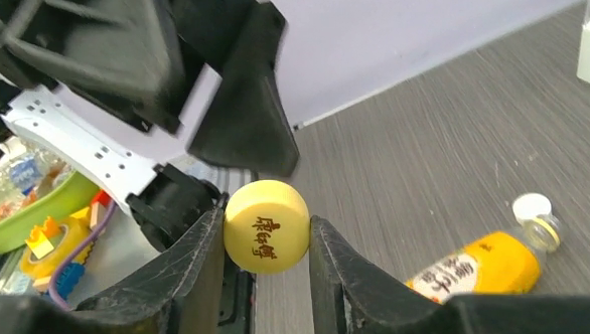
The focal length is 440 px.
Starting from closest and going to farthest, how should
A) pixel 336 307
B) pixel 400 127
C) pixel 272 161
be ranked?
1. pixel 336 307
2. pixel 272 161
3. pixel 400 127

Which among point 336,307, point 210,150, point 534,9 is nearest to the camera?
point 336,307

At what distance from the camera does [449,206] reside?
0.468 metres

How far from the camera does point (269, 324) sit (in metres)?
0.462

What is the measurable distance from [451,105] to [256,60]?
16.64 inches

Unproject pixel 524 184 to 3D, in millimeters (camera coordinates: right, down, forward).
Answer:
(230, 18, 446)

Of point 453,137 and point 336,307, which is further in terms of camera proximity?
point 453,137

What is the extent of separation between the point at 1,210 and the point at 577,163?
39.41 inches

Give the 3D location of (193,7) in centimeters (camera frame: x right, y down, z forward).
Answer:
(-5.2, -8.2, 22.3)

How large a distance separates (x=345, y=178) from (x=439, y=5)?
0.328 meters

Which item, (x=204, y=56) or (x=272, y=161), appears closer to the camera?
(x=272, y=161)

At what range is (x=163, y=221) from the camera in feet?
1.512

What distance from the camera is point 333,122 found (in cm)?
68.7

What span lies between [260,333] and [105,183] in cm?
23.5

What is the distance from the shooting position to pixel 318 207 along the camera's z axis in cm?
56.1

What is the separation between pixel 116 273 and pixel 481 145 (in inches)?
21.61

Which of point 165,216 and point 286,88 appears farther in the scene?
point 286,88

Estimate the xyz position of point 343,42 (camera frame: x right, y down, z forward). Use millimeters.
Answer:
(78, -202, 714)

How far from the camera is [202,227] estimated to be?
12.5 cm

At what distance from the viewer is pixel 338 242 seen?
0.113m

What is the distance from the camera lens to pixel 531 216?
1.300 ft

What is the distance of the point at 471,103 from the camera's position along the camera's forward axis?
57.1 cm

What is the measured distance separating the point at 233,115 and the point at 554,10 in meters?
0.648
